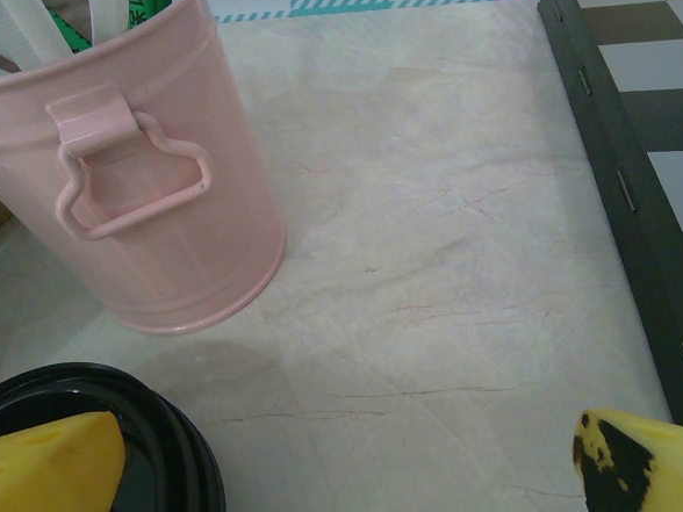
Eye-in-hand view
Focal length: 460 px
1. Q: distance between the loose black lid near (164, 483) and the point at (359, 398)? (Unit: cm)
about 7.4 centimeters
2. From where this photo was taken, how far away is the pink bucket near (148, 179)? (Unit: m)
about 0.136 meters
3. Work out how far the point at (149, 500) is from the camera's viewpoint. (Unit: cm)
about 12.5 centimeters
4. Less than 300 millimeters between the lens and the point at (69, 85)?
yes
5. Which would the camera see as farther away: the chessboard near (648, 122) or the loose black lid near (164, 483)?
the chessboard
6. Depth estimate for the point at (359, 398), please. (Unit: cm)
about 16.4 centimeters
